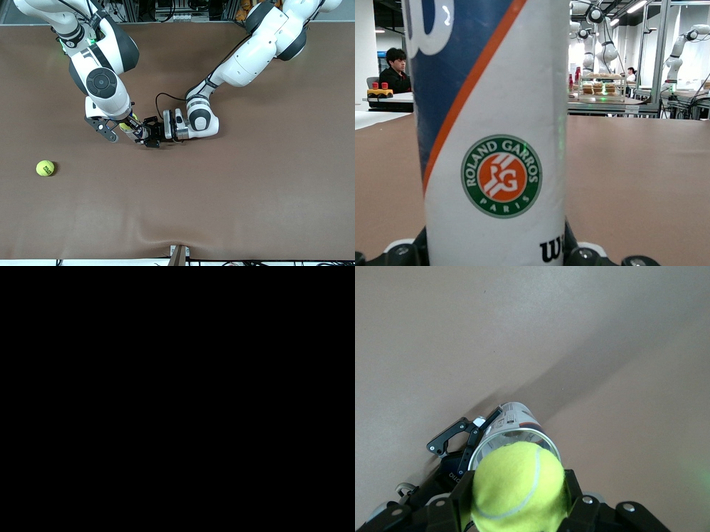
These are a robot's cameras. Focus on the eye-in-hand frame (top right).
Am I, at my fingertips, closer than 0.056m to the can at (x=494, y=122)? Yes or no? No.
